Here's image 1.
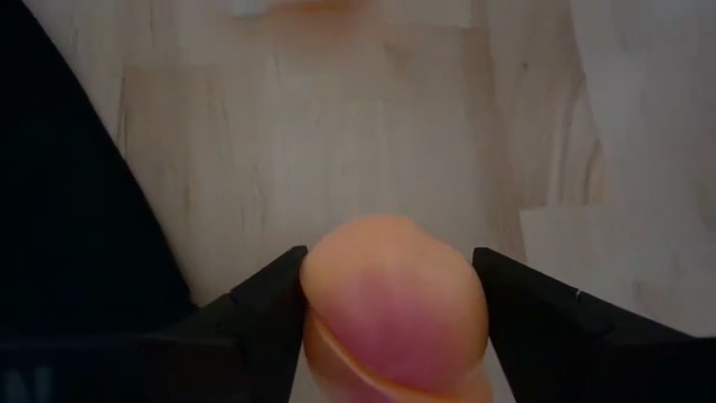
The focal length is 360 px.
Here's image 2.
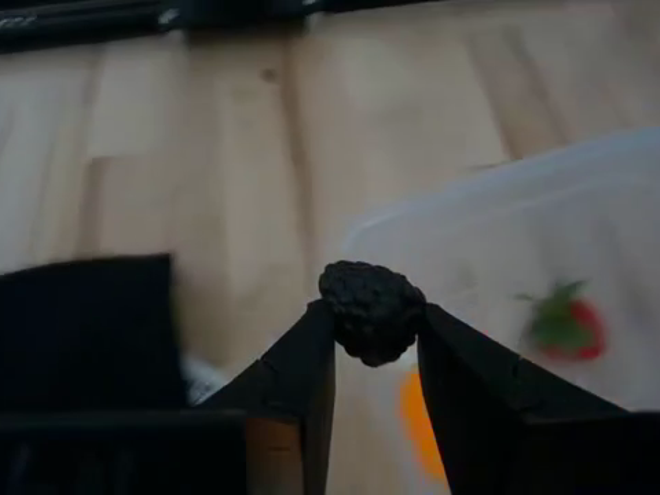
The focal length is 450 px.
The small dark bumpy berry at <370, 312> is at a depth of 10.1cm.
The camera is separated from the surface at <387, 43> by 34.6cm.
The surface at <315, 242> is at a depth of 26.8cm.
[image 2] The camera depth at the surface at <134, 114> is 32.5cm.
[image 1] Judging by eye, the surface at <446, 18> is 15.5cm from the camera.
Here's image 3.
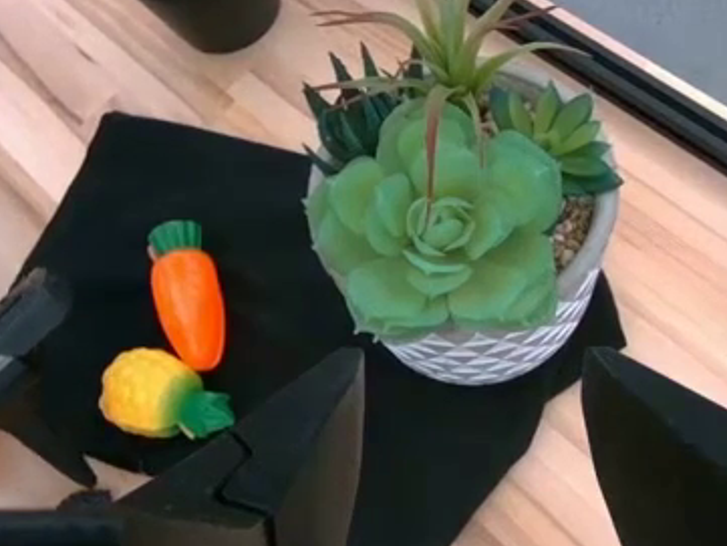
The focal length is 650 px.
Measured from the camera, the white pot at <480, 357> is 30.0cm away.
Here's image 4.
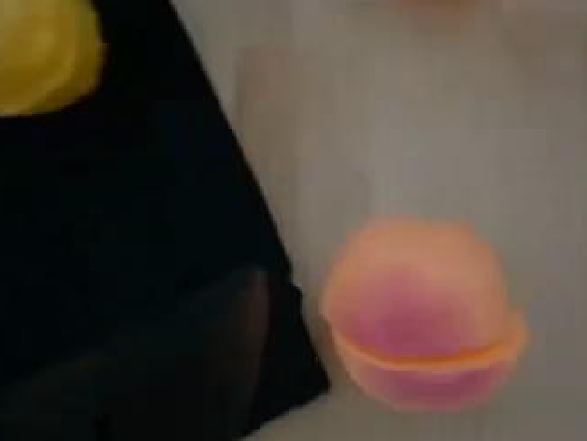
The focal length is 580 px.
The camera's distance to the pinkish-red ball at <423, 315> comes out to 14.8cm.
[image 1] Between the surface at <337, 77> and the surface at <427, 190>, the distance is 5.6cm.
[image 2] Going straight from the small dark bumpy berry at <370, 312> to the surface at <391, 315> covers 0.5cm.
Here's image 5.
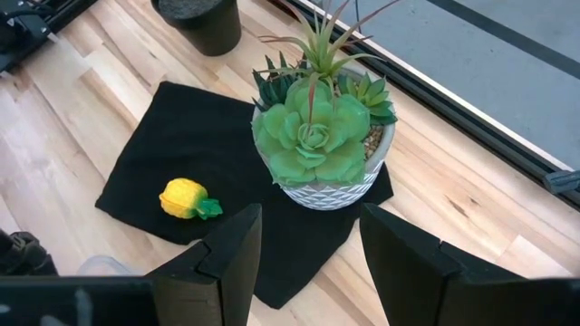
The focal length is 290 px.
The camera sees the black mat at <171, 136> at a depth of 43.7cm.
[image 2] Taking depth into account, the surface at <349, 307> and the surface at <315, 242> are 16.7cm apart.
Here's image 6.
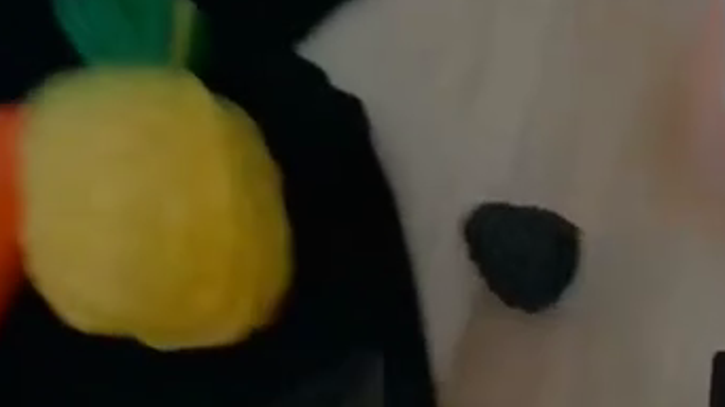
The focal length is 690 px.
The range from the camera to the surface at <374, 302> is 15.9cm.
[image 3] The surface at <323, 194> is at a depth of 26.0cm.
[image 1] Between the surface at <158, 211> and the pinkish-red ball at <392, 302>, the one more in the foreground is the pinkish-red ball at <392, 302>.
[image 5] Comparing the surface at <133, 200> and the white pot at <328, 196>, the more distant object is the surface at <133, 200>.
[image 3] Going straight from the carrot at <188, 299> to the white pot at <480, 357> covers 18.4cm.
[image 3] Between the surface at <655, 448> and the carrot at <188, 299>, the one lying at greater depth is the carrot at <188, 299>.
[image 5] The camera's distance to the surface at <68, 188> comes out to 44.0cm.
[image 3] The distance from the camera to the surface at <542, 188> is 23.7cm.
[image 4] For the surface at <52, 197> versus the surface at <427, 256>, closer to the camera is the surface at <427, 256>.
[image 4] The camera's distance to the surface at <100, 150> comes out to 19.9cm.
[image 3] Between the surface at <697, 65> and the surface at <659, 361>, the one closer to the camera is the surface at <659, 361>.
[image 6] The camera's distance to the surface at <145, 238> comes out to 13.5cm.
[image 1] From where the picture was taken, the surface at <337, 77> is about 13.9cm away.
